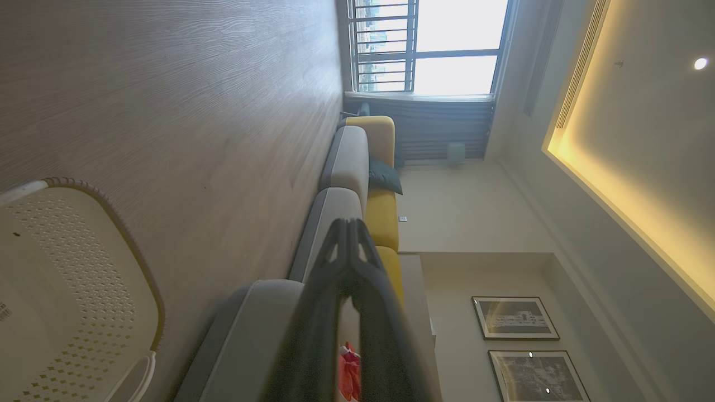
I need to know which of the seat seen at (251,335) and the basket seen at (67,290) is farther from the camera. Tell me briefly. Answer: The seat is further away.
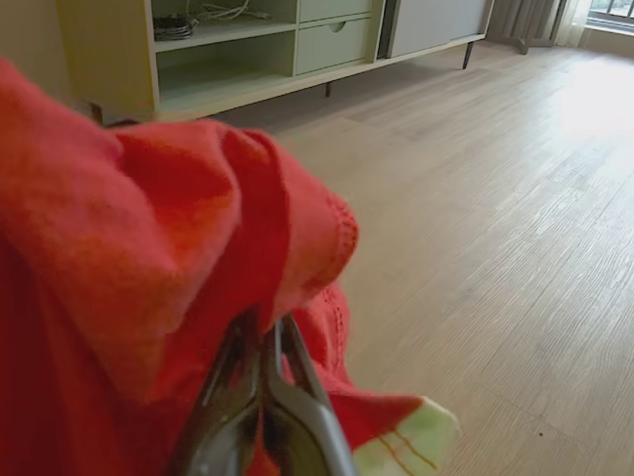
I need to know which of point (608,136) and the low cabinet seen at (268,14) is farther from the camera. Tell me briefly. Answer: Point (608,136) is further away.
